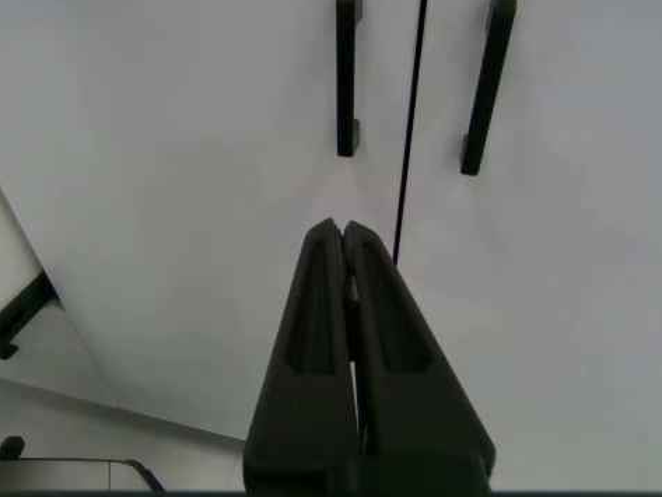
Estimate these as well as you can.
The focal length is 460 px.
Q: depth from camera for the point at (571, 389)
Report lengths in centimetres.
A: It's about 38.5 cm away.
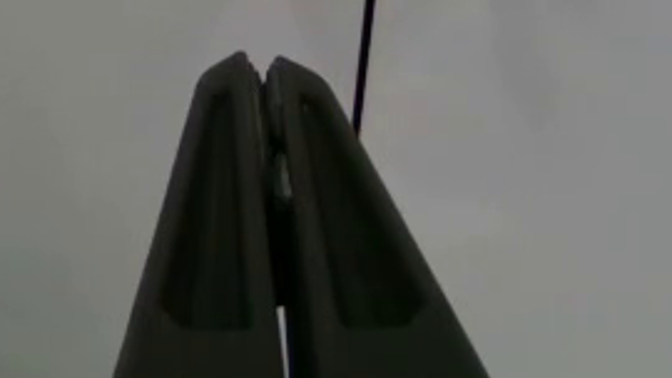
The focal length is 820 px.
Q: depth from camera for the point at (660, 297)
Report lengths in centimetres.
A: It's about 39.0 cm away.
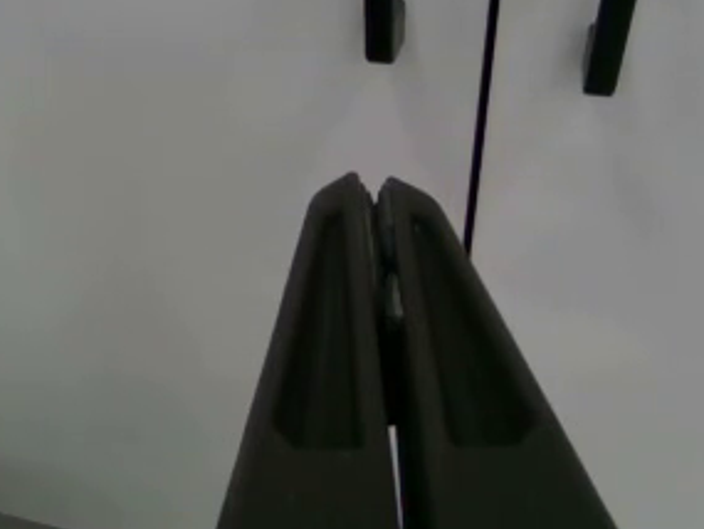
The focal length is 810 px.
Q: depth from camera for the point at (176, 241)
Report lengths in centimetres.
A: It's about 39.8 cm away.
